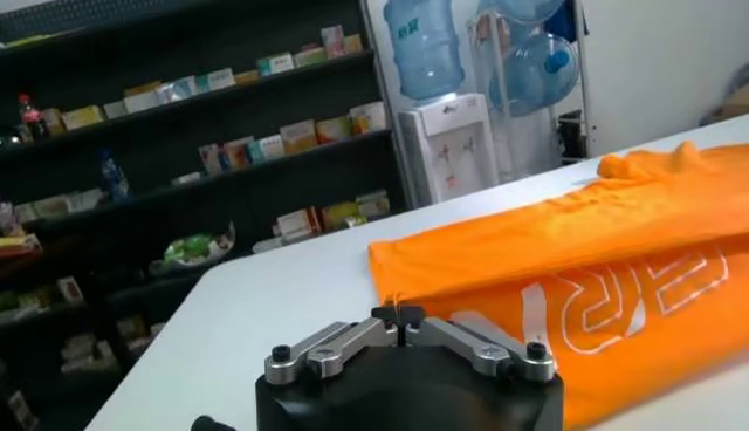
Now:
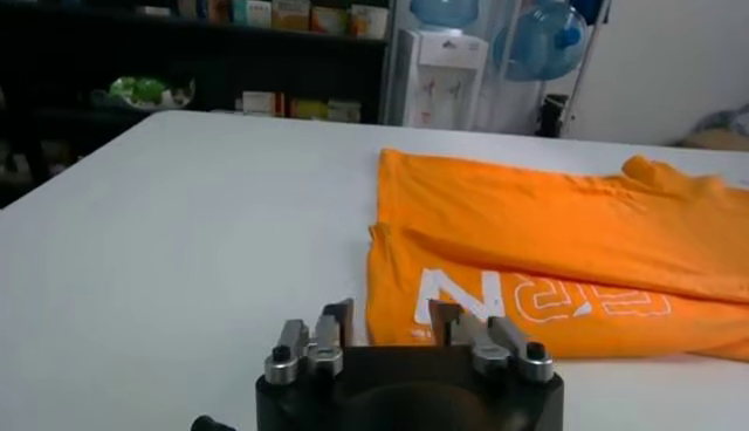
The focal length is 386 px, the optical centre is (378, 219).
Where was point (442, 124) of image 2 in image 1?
[467, 182]
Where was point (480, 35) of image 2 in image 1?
[473, 90]
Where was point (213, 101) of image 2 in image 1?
[253, 237]
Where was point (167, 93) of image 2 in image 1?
[213, 243]
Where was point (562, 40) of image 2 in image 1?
[552, 65]
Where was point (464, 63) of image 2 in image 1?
[468, 120]
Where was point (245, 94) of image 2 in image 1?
[279, 219]
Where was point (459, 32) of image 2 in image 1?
[453, 95]
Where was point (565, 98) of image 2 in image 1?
[579, 113]
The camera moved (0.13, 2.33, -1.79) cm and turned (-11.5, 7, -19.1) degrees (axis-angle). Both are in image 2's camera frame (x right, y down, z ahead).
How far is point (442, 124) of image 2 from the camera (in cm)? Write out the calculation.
Match in image 1: (467, 182)
Lens distortion: small
With the camera's turn undone = (467, 182) rotated by (11.5, -7, 19.1) degrees = (441, 129)
Parallax in y = 129 - 124 = 5 px, too small to triangulate
Depth by eye ≈ 161.3 cm
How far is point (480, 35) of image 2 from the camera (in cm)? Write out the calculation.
Match in image 1: (473, 90)
Lens distortion: small
With the camera's turn undone = (473, 90) rotated by (11.5, -7, 19.1) degrees = (482, 37)
Parallax in x = 482 - 480 = 2 px, too small to triangulate
Depth by eye ≈ 171.3 cm
